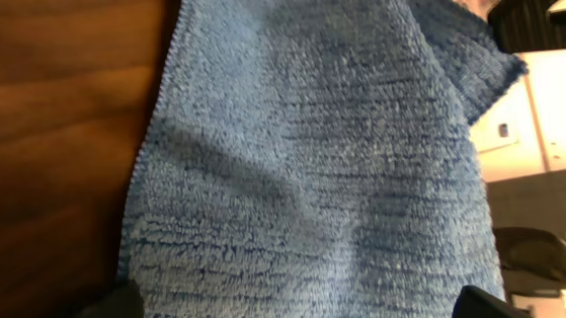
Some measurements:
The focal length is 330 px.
(1) How deep is the ribbed blue cloth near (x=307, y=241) relative to the fingertips, in the gripper's pointing direction? In centimeters, please. Reply in plain English.
Solution: 3.7 centimetres from the fingertips.
(2) Which direction and how far sideways to align the fingertips with the ribbed blue cloth? In centimeters, please. Reply in plain English.
Solution: Looks like 0.7 centimetres to the right.
